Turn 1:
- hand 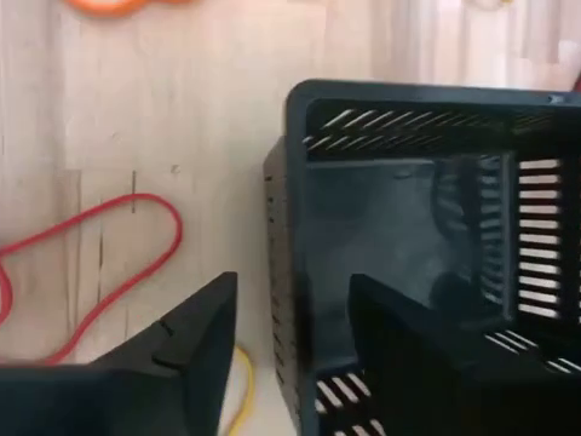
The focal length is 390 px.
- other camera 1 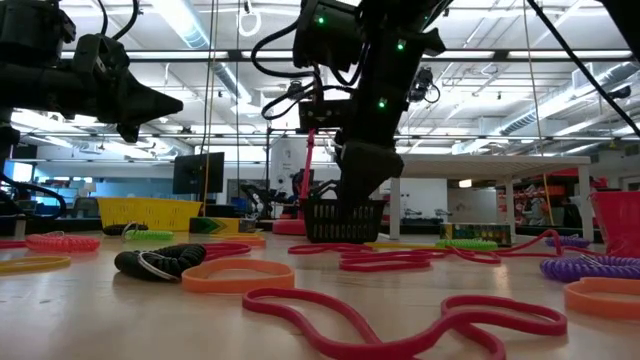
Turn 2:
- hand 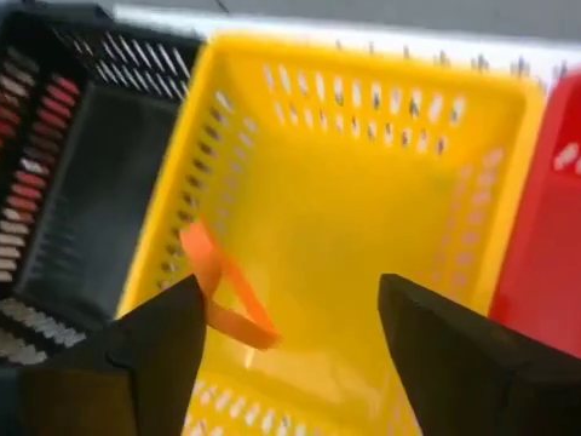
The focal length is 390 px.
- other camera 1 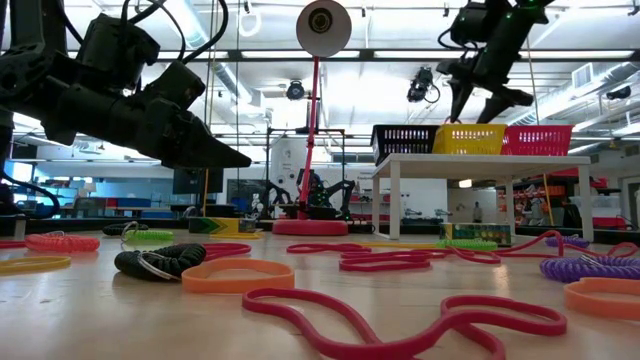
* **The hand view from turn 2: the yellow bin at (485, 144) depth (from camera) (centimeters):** 14
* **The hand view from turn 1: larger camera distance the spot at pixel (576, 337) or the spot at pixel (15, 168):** spot at pixel (576, 337)
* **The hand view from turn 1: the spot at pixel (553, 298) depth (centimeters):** 18
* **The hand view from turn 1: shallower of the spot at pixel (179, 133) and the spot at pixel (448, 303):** spot at pixel (179, 133)
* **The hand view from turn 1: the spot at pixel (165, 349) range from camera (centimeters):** 6
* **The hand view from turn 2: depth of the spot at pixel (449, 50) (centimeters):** 18
